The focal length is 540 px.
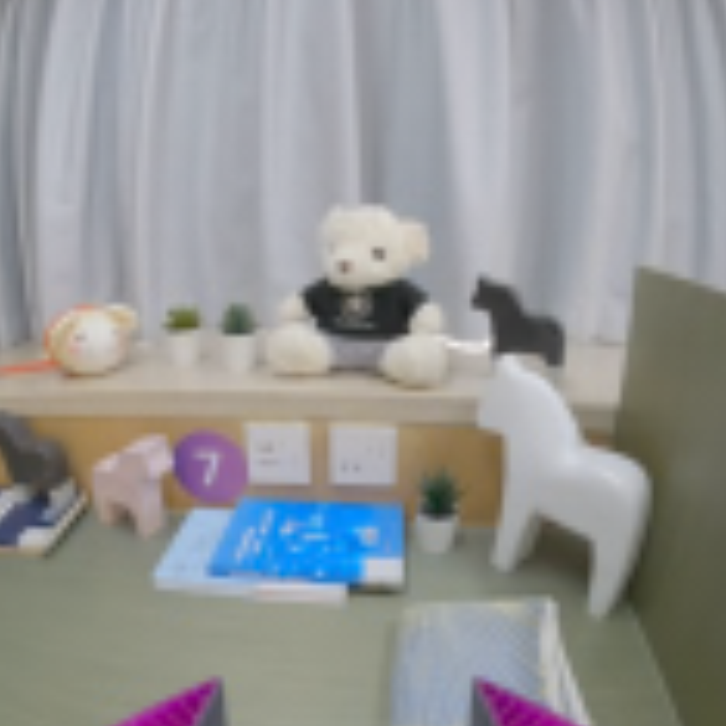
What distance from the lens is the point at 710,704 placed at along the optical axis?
339 millimetres

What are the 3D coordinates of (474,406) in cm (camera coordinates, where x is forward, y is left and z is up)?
(71.0, -14.8, -5.4)

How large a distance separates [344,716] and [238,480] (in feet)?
1.33

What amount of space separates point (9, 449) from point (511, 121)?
1.08 meters

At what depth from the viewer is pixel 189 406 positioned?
73.7 cm

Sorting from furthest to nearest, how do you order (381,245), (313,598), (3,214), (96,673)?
(3,214)
(381,245)
(313,598)
(96,673)

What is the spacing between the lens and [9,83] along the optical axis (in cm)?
97.8

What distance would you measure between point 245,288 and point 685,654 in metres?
1.06

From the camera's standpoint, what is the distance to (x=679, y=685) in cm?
40.6

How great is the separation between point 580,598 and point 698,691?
0.23 meters

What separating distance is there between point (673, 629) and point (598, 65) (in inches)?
41.71

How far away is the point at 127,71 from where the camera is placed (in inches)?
37.86

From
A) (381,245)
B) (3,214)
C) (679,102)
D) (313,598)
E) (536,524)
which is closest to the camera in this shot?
(313,598)

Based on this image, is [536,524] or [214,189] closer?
[536,524]

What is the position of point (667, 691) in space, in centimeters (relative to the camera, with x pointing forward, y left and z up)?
(42.4, -32.9, -32.3)

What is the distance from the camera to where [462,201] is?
965 millimetres

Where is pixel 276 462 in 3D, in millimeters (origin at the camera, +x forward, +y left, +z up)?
(742, 121, -136)

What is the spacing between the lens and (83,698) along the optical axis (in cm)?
41.8

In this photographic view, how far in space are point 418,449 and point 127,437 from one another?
430 mm

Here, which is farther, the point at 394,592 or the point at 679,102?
the point at 679,102

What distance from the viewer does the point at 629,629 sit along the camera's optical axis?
0.53m

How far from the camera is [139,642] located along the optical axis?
506 millimetres
